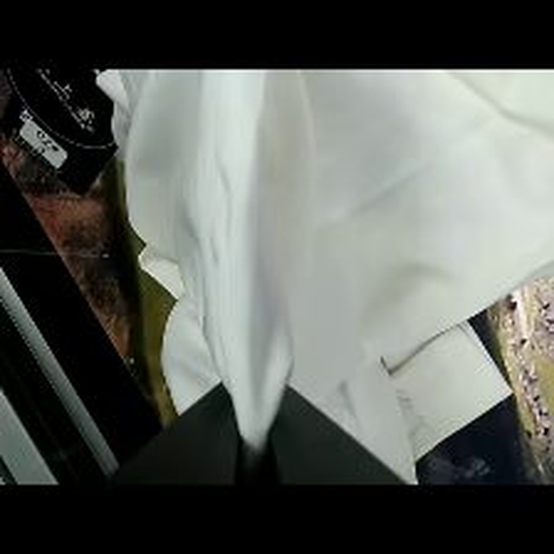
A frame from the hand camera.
what is distance of the spot at <139, 458> to the camera
Use m. Return JSON.
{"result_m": 0.134}
What's the depth to the spot at <18, 389>? Use m. Return JSON.
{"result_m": 0.409}
camera to the spot at <471, 456> distance pls
Use m. Return JSON.
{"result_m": 0.370}
